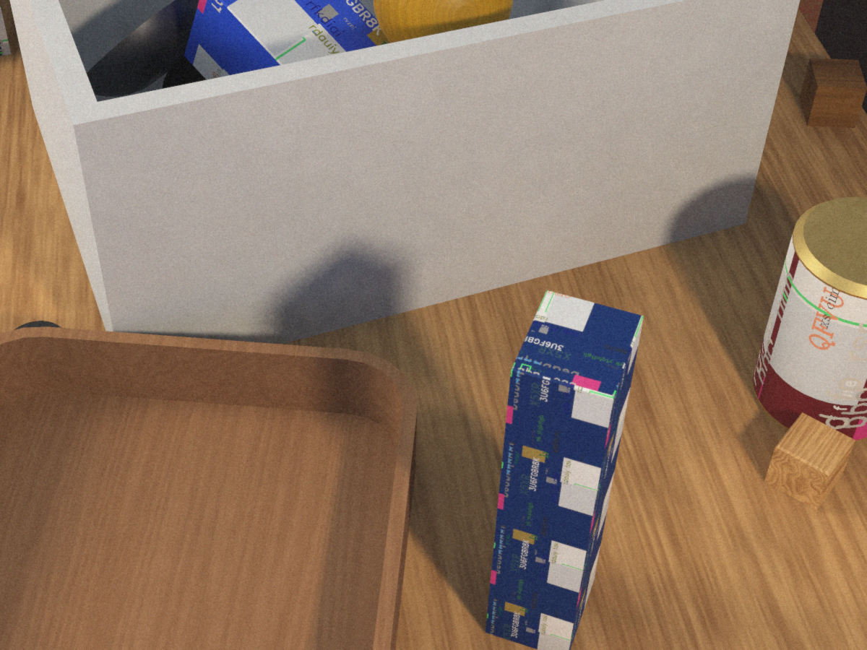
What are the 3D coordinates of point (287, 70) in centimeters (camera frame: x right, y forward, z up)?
(-6.8, 64.9, 11.9)

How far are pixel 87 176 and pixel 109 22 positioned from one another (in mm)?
264

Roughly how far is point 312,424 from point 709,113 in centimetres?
27.6

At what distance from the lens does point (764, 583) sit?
0.657 m

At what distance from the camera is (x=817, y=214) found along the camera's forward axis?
678mm

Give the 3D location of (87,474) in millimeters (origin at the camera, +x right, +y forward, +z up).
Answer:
(-171, 688, -74)

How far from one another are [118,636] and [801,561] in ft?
1.055

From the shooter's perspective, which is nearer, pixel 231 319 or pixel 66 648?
pixel 66 648

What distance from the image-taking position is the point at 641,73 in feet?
2.375

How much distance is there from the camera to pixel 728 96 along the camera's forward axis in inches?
29.94

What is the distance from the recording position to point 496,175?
73.4 cm

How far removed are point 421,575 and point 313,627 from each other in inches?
2.29

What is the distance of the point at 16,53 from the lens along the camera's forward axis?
0.947 metres

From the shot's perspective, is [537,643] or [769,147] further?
[769,147]

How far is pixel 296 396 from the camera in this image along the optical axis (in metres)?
0.715

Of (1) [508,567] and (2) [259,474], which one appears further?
(2) [259,474]

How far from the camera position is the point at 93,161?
632 mm
